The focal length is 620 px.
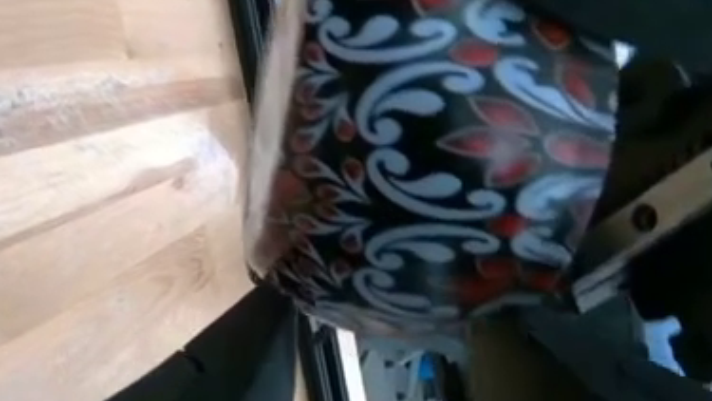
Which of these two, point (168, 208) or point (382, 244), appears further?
point (168, 208)

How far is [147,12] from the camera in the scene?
0.462 meters

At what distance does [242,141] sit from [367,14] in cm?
54.1

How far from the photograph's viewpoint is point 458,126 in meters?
0.068

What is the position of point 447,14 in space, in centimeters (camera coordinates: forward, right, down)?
(6.7, 1.0, -2.0)

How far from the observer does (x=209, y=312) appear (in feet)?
1.662

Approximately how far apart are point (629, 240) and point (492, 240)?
79 millimetres

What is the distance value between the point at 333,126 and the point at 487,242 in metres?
0.022

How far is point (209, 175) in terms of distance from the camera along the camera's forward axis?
20.87 inches

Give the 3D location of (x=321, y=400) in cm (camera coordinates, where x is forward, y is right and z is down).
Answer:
(69.0, -3.9, 22.2)

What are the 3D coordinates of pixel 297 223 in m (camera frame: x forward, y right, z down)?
(0.079, -0.008, 0.003)

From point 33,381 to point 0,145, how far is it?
0.127 m

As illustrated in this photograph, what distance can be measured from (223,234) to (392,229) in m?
0.485

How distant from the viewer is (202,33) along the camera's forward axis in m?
0.542

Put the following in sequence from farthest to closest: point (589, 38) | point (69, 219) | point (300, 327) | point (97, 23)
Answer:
point (300, 327) → point (97, 23) → point (69, 219) → point (589, 38)

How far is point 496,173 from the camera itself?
6.9 centimetres

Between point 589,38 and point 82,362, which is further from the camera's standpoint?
point 82,362

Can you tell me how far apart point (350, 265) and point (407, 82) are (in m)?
0.024

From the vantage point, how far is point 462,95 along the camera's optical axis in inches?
2.65

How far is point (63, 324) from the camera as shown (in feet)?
1.137

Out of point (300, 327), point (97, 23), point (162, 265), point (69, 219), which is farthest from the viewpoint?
point (300, 327)

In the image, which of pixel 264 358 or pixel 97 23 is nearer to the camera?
pixel 264 358

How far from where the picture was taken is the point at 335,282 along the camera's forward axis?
8.0cm
